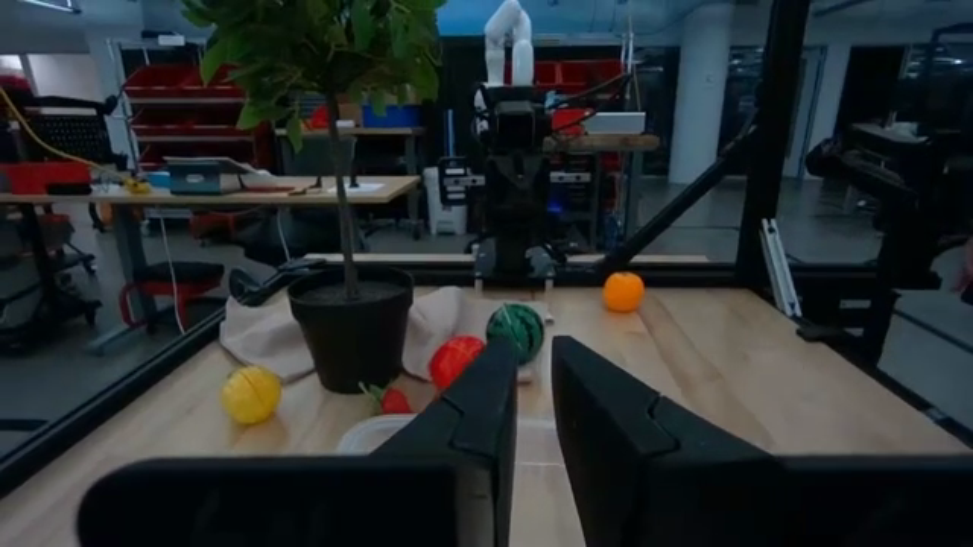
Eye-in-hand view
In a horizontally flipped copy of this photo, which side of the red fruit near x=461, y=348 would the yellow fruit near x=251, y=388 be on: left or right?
right
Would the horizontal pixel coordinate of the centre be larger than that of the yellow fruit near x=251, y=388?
yes
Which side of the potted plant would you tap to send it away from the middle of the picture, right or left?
right
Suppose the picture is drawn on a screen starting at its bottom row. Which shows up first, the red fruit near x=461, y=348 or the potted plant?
the red fruit
